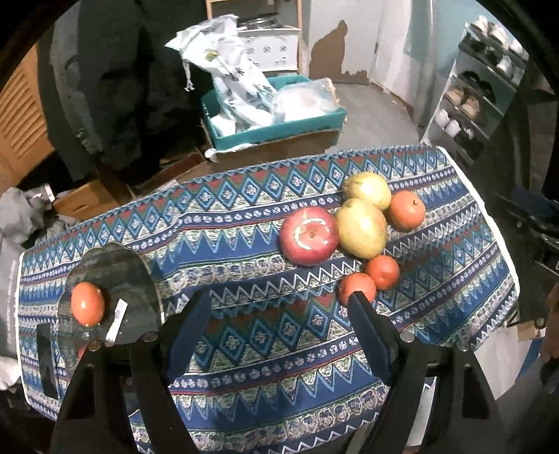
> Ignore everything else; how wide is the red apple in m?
0.068 m
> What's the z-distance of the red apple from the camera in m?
0.234 m
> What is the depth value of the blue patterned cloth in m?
0.220 m
